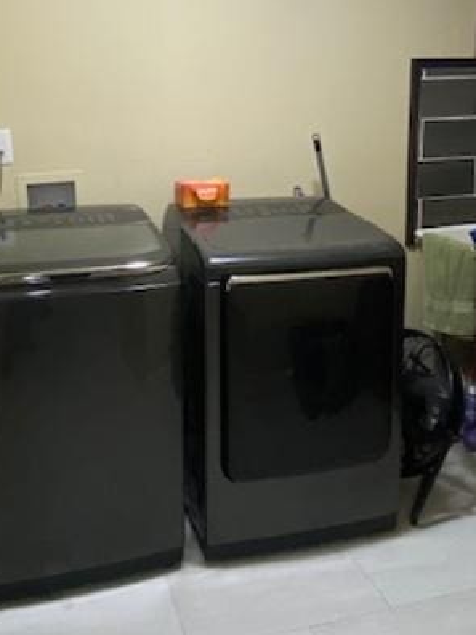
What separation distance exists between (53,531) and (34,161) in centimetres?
118

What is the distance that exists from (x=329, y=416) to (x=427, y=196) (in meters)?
1.18

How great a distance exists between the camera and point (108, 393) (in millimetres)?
1816

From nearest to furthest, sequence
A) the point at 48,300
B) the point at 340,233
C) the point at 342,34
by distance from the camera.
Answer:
the point at 48,300, the point at 340,233, the point at 342,34

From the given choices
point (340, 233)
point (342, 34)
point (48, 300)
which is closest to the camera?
point (48, 300)

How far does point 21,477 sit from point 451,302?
1.63 metres

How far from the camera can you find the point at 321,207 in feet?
7.66

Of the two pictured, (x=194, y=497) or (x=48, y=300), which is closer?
(x=48, y=300)

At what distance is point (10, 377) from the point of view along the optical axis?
5.65ft

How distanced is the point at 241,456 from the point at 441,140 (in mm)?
1548

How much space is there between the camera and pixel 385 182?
2695mm

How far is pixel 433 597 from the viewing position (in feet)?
6.72

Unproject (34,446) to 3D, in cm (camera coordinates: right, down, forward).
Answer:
(-53, 32, 180)

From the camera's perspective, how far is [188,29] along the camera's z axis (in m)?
2.27

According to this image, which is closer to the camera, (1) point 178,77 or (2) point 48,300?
(2) point 48,300

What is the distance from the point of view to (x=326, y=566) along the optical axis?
7.06 feet

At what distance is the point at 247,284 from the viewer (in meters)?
1.85

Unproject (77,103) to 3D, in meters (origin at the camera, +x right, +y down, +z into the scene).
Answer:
(-0.57, -0.76, 2.23)

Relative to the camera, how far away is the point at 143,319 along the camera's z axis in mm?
1792

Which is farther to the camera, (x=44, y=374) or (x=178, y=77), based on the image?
(x=178, y=77)

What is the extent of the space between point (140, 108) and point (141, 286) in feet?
2.83

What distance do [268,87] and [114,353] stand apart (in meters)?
1.23

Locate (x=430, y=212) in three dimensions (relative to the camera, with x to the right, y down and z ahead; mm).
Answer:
(790, -449, 2786)
